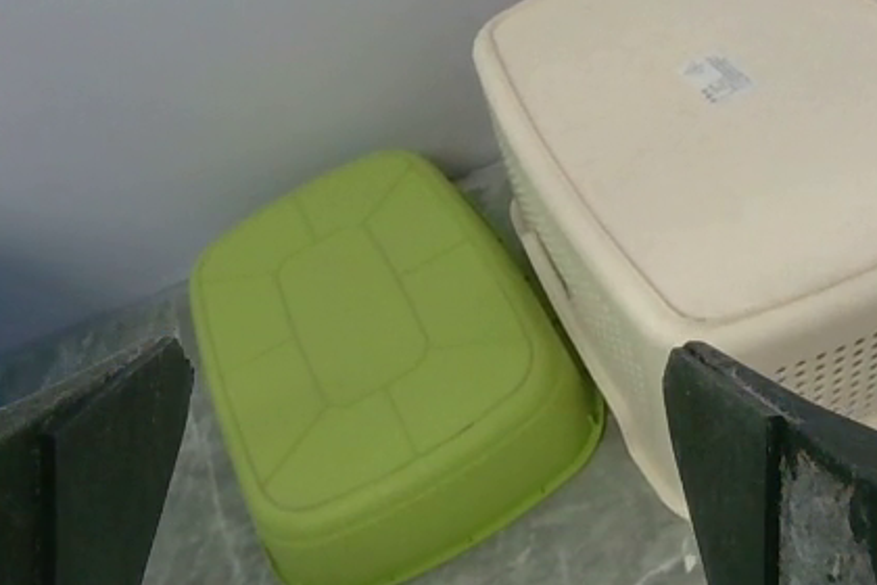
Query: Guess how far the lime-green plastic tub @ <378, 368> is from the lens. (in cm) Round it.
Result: From where the picture was taken, the lime-green plastic tub @ <378, 368> is about 58 centimeters away.
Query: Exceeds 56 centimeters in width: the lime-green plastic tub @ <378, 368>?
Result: no
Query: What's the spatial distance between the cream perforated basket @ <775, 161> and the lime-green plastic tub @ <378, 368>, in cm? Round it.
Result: The estimated distance from the lime-green plastic tub @ <378, 368> to the cream perforated basket @ <775, 161> is 30 centimeters.
